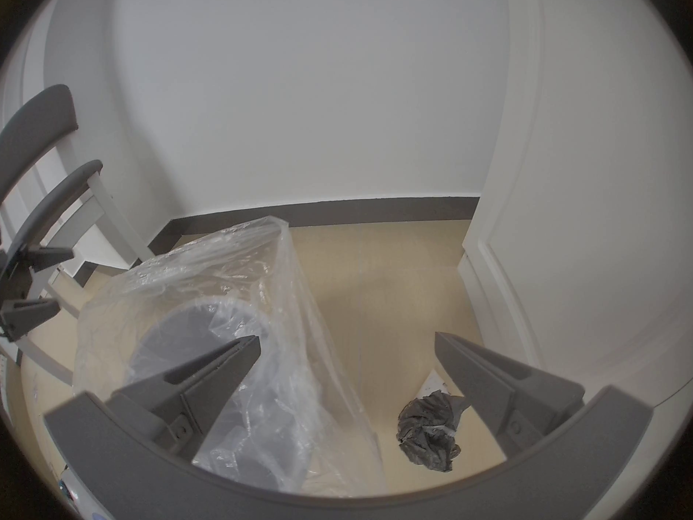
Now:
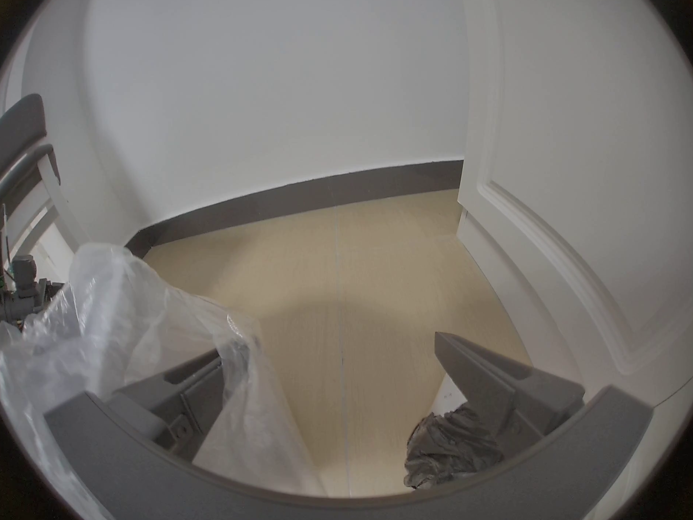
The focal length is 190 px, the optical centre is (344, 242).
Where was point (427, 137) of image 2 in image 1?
[446, 175]
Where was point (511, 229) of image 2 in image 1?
[493, 283]
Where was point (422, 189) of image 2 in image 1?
[435, 216]
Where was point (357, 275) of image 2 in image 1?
[374, 293]
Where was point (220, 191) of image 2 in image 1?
[255, 199]
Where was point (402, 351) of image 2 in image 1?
[402, 354]
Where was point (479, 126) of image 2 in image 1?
[489, 199]
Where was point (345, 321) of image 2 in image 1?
[364, 328]
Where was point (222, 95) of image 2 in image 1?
[265, 116]
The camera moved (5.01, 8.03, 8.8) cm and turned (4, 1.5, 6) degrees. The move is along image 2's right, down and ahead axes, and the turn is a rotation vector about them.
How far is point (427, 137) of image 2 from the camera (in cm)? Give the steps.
Same point in image 1: (446, 175)
Lens distortion: too large to triangulate
Estimated depth: about 42.6 cm
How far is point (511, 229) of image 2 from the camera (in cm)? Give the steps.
Same point in image 1: (493, 283)
Lens distortion: too large to triangulate
Estimated depth: about 19.4 cm
